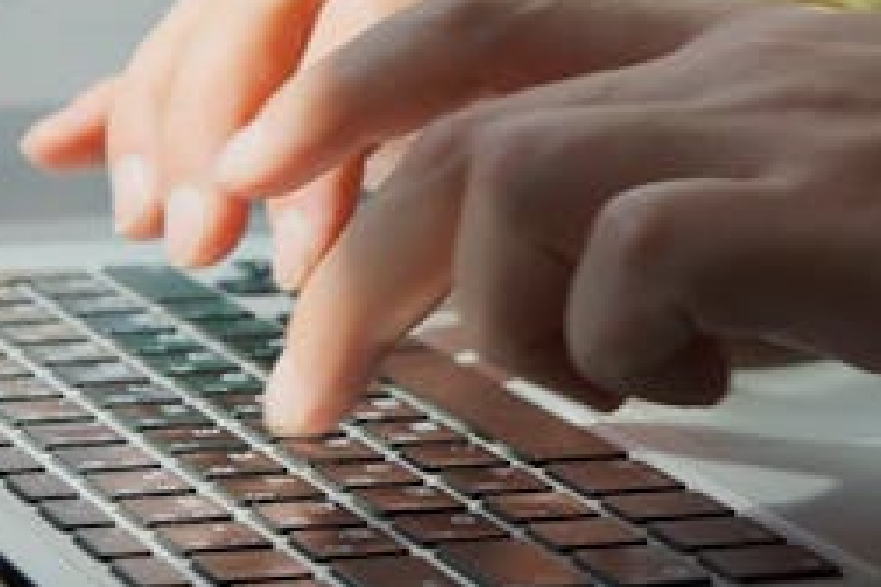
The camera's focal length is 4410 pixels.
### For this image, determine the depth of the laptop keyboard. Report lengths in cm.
Approximately 75.8cm.

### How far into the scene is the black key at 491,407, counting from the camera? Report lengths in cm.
Estimated at 82.1cm.

